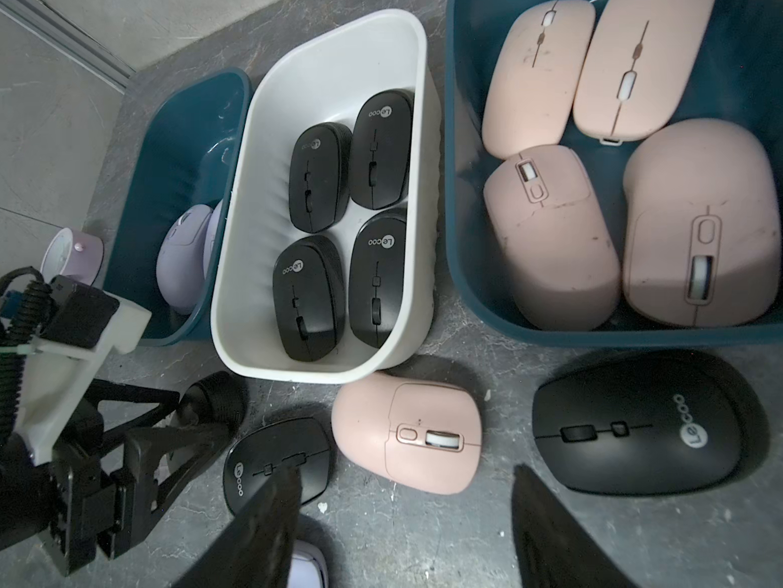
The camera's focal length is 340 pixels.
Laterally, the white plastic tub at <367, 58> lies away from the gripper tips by 1.4 inches to the left.
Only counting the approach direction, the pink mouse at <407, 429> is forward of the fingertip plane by 3.1 inches.
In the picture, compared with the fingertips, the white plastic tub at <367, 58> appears higher.
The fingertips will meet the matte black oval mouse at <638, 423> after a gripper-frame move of 4.2 inches to the right, 1.4 inches down and 2.0 inches forward.
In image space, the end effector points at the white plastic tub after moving up.
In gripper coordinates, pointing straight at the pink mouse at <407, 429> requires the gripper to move down.
